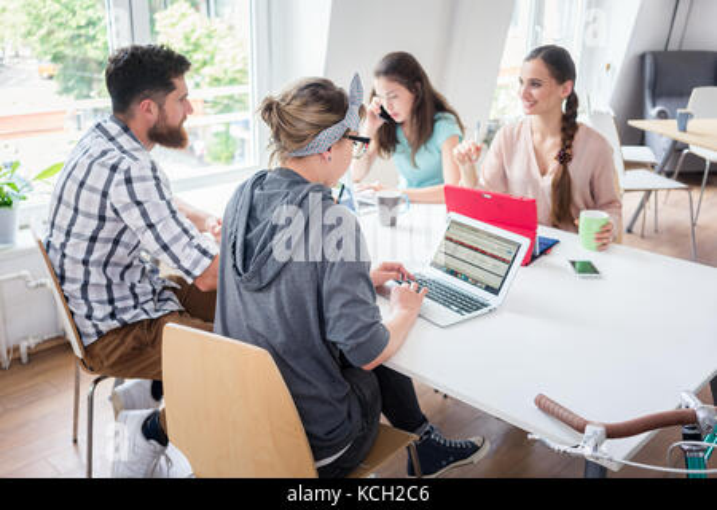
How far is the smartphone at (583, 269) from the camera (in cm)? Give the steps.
Opposite edges: (569, 261), (600, 275)
Real span parallel to the image plane ~ 9.6 cm
Apparent span = sqrt((600 - 569)**2 + (275 - 261)**2) = 34 px
Focal length ~ 660 px
Depth = focal length * real span / apparent span = 660 * 9.6 / 34 = 186.4 cm
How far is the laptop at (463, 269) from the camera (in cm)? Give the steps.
Opposite edges: (489, 224), (435, 325)
Real span parallel to the image plane ~ 29.3 cm
Apparent span = sqrt((489 - 435)**2 + (325 - 224)**2) = 115 px
Depth = focal length * real span / apparent span = 660 * 29.3 / 115 = 168.2 cm
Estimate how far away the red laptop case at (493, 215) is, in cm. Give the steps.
Opposite edges: (443, 188), (536, 254)
Real span parallel to the image plane ~ 32.1 cm
Apparent span = sqrt((536 - 443)**2 + (254 - 188)**2) = 114 px
Depth = focal length * real span / apparent span = 660 * 32.1 / 114 = 185.8 cm
